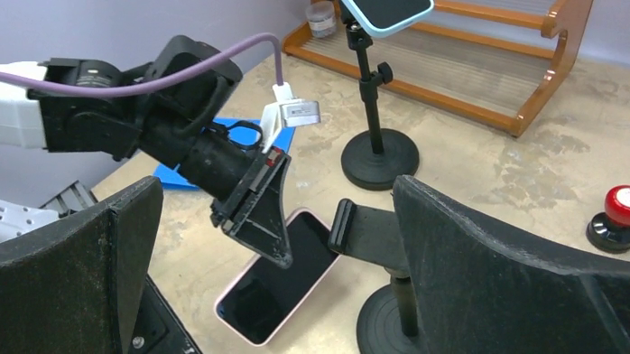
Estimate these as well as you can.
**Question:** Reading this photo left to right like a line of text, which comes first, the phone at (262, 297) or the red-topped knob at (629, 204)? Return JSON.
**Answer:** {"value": "the phone"}

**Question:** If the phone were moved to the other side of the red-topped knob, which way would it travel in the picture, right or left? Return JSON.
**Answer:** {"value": "right"}

